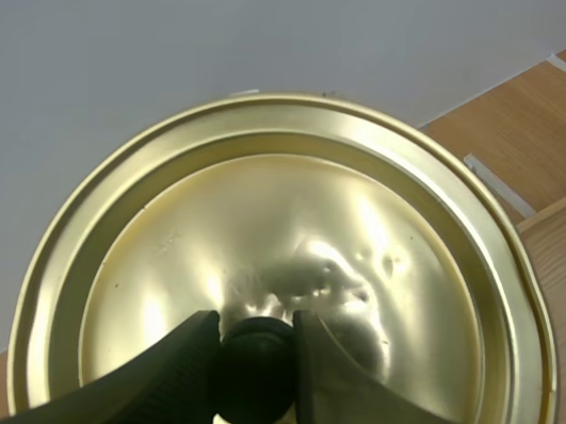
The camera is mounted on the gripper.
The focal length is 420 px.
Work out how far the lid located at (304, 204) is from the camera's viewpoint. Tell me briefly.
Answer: Estimated at 14.1 centimetres.
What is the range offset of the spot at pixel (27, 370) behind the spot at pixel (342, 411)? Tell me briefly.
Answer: The gap is 7.8 centimetres.
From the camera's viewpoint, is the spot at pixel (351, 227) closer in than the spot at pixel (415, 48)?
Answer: yes
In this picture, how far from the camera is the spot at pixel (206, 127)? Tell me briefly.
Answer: The camera is 14.1 centimetres from the spot at pixel (206, 127).
